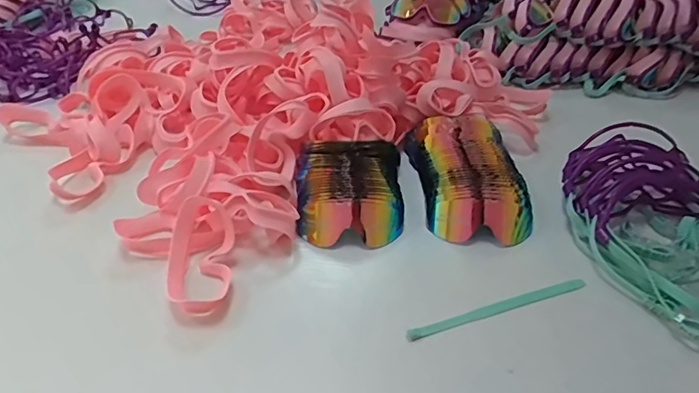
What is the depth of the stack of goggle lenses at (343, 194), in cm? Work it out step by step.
Opposite edges: (297, 194), (402, 194)
Real span: about 13.1 cm
Apparent span = 402 - 297 = 105 px
Focal length: about 510 px
Depth = focal length * real span / apparent span = 510 * 13.1 / 105 = 63.6 cm
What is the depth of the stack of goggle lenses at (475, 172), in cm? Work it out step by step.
Opposite edges: (464, 115), (464, 243)
Real span: about 17.0 cm
Apparent span = 243 - 115 = 128 px
Depth = focal length * real span / apparent span = 510 * 17.0 / 128 = 67.7 cm
